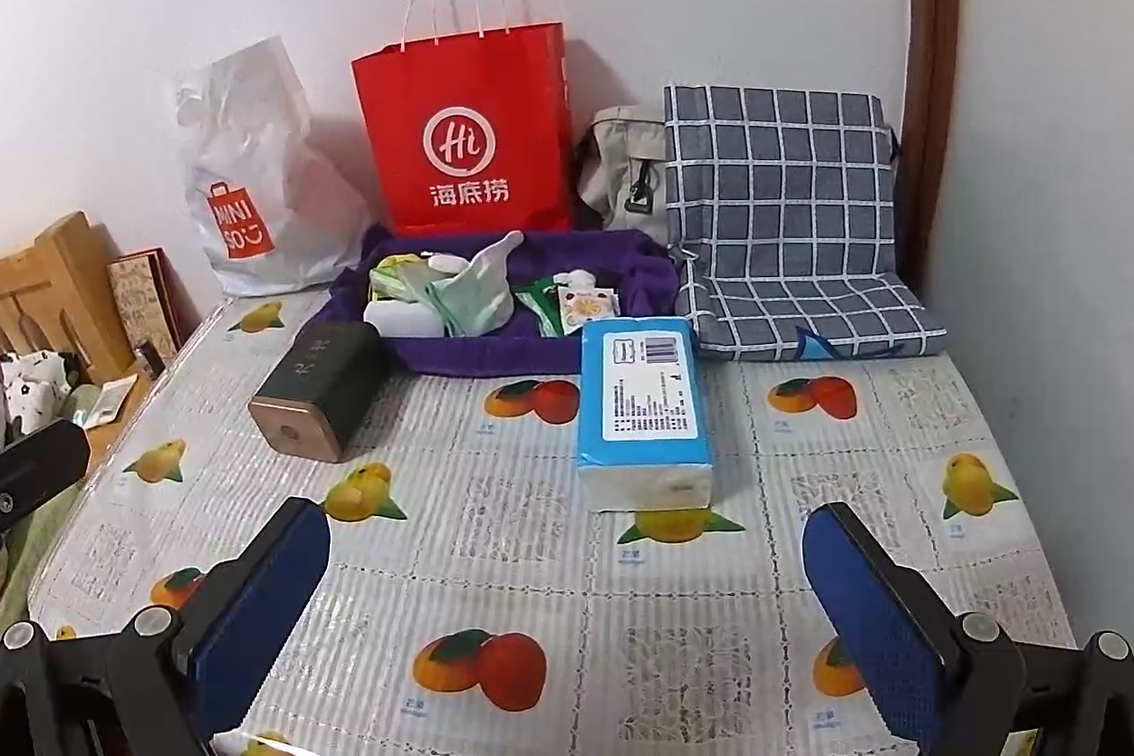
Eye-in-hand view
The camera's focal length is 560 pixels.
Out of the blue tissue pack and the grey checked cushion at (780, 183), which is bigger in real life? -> the grey checked cushion
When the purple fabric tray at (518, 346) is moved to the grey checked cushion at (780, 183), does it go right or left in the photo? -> right
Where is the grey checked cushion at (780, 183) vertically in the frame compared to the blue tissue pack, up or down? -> up
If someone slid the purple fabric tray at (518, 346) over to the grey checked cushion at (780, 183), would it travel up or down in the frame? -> up
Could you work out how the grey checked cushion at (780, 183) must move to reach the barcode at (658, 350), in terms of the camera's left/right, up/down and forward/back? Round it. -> left by 6 inches, down by 7 inches, back by 5 inches
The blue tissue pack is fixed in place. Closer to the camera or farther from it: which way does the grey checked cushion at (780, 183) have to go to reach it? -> closer
